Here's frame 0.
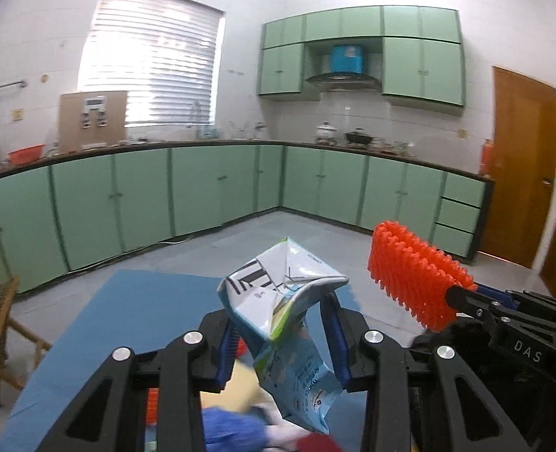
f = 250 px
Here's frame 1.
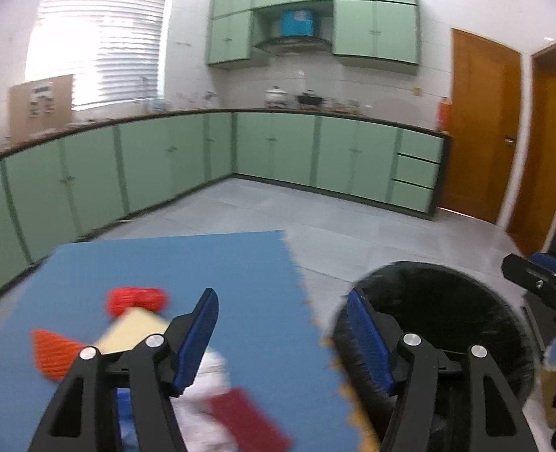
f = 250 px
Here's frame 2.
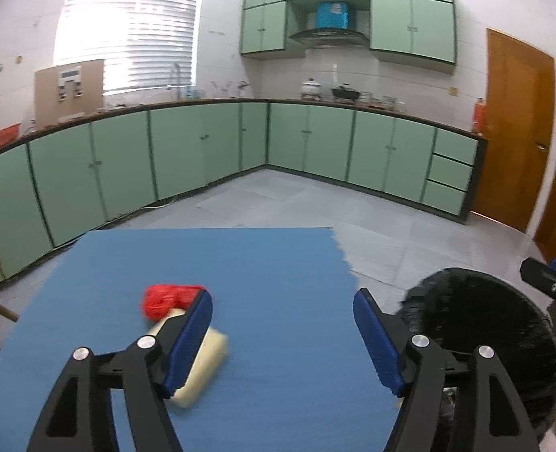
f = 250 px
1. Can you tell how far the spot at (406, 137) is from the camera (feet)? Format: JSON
{"estimate_ft": 5.6}
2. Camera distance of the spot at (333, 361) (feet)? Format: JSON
{"estimate_ft": 0.8}
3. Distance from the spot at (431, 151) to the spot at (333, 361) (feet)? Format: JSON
{"estimate_ft": 6.5}
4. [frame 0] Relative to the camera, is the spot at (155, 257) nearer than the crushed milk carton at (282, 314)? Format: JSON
{"estimate": false}
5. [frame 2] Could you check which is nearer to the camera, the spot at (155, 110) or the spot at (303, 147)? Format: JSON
{"estimate": "spot at (155, 110)"}
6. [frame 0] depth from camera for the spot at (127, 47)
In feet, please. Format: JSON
{"estimate_ft": 4.5}
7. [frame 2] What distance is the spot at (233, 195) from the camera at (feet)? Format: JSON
{"estimate_ft": 6.5}
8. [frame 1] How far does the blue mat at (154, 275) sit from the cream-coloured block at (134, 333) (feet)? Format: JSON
{"estimate_ft": 0.5}
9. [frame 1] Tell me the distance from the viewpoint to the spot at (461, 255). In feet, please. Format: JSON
{"estimate_ft": 4.5}
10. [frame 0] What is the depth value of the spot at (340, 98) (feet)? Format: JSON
{"estimate_ft": 8.3}
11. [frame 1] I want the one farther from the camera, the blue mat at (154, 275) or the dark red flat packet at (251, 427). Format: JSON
{"estimate": "blue mat"}
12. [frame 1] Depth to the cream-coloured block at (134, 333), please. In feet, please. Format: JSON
{"estimate_ft": 0.8}
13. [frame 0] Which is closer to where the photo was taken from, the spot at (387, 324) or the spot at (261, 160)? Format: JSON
{"estimate": "spot at (387, 324)"}
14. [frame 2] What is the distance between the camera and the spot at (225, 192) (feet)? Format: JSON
{"estimate_ft": 6.6}
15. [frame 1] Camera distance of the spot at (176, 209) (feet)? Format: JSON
{"estimate_ft": 6.1}
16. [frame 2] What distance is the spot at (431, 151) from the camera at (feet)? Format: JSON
{"estimate_ft": 5.4}
